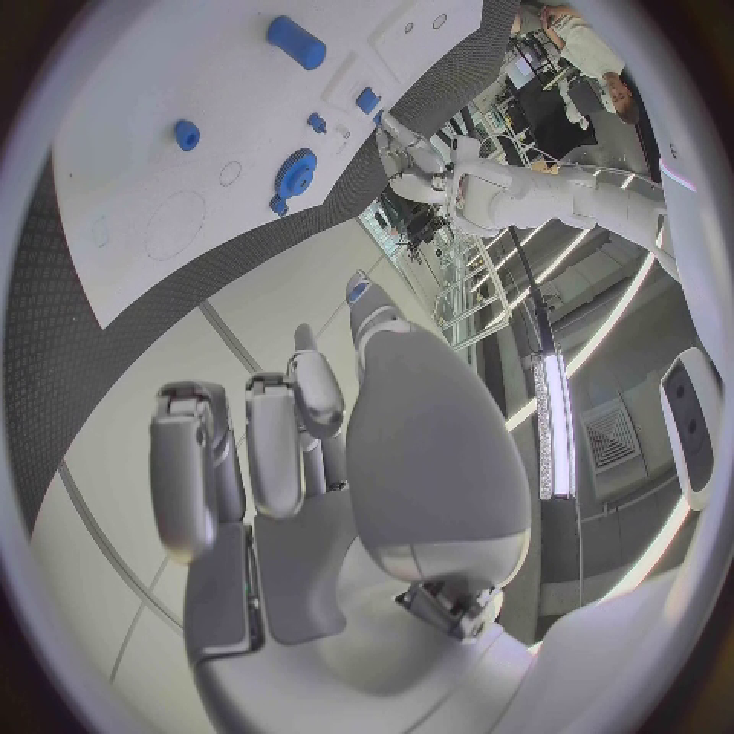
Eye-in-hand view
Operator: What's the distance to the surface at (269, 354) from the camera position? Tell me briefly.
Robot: I'd say 105.9 centimetres.
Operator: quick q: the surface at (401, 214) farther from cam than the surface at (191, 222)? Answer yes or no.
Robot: yes
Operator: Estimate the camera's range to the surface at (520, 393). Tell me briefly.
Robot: Looks like 206.0 centimetres.
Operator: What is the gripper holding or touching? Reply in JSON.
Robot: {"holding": null, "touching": null}
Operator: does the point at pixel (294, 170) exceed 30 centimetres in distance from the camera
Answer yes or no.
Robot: no
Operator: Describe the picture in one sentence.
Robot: A fisheye wrist view shows an empty robot hand in a lab, with blue parts on a white surface, another robot arm reaching toward them, and a person in the background.
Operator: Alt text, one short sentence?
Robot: A grey robot hand near a white board with blue parts on it, seen through a fisheye lens.
